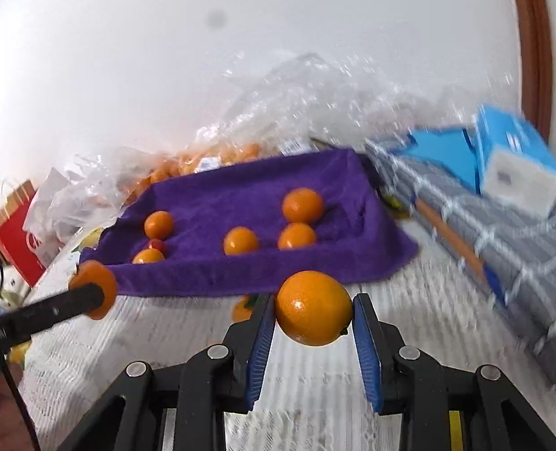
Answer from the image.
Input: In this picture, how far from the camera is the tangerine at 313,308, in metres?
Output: About 0.10 metres.
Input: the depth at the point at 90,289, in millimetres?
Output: About 151 millimetres.
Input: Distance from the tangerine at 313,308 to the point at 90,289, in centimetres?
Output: About 15 centimetres.
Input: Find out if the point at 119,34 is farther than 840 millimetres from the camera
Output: No.
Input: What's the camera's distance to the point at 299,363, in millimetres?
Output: About 168 millimetres.
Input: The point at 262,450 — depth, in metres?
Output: About 0.12 metres.
